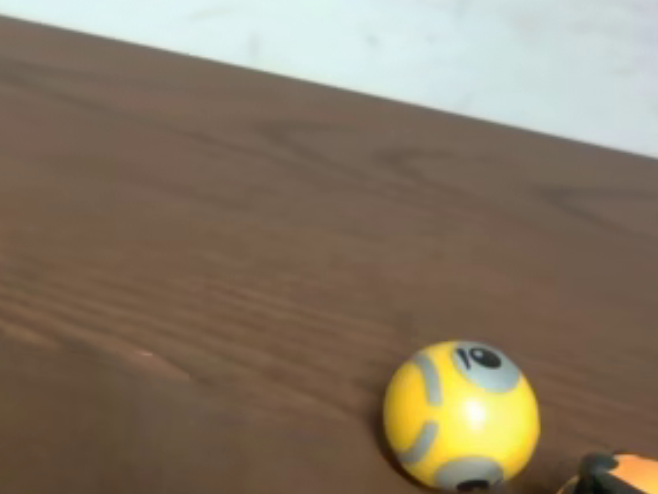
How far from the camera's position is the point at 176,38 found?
61.0 centimetres

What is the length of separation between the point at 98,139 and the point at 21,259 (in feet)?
0.449

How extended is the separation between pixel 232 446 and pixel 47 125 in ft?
0.906

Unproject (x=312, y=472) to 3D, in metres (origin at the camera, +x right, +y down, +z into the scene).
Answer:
(-0.008, 0.091, 0.305)

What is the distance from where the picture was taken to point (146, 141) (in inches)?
19.12

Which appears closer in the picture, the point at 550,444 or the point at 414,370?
the point at 414,370

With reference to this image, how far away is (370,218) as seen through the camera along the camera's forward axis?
0.475 metres

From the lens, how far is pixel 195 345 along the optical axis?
1.131 feet

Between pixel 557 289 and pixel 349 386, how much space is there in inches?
6.57

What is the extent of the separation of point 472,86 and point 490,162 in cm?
8.3

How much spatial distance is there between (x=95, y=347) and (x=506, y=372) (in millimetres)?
172

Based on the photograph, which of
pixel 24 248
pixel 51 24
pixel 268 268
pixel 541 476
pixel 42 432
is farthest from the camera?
pixel 51 24

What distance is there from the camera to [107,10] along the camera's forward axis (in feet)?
1.967

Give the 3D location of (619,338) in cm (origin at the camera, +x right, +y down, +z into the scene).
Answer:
(15.2, 4.9, 43.4)

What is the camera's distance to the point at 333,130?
1.836 feet

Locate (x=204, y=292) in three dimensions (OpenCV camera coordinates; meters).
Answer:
(-0.064, 0.023, 0.377)

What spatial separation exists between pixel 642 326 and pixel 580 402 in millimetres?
91

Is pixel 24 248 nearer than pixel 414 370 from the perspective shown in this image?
No

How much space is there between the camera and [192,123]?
0.521 m

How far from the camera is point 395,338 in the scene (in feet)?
1.270

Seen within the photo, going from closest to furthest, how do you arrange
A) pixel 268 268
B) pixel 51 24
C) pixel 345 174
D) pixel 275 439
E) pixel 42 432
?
pixel 42 432 → pixel 275 439 → pixel 268 268 → pixel 345 174 → pixel 51 24

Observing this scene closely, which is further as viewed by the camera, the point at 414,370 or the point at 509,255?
the point at 509,255

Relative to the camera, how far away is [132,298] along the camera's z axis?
1.177 ft
